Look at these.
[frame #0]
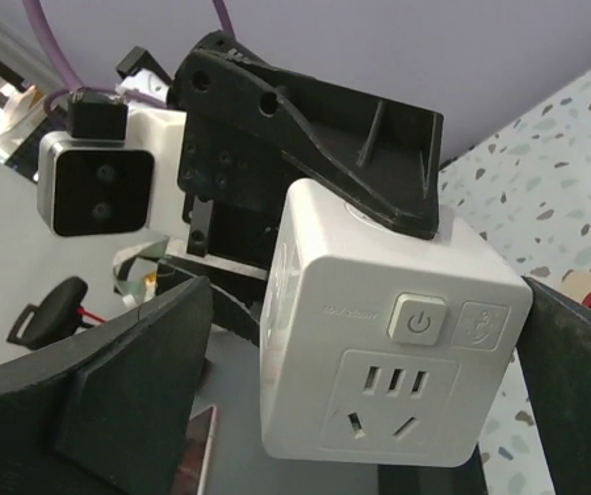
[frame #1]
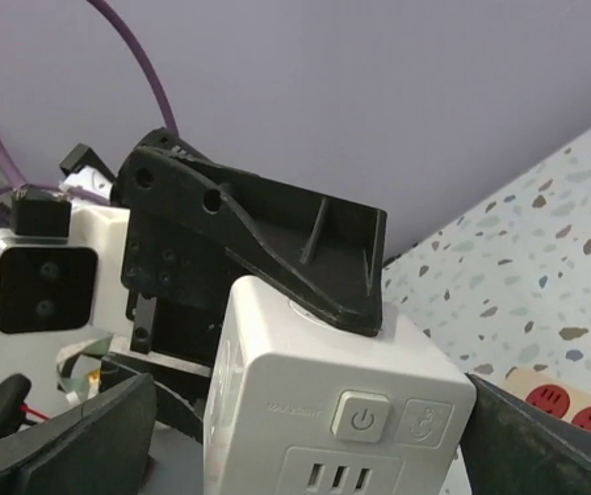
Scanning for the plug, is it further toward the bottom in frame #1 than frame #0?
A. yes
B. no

A

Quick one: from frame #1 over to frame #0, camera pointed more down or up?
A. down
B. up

A

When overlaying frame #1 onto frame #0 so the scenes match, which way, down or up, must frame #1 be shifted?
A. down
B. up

B

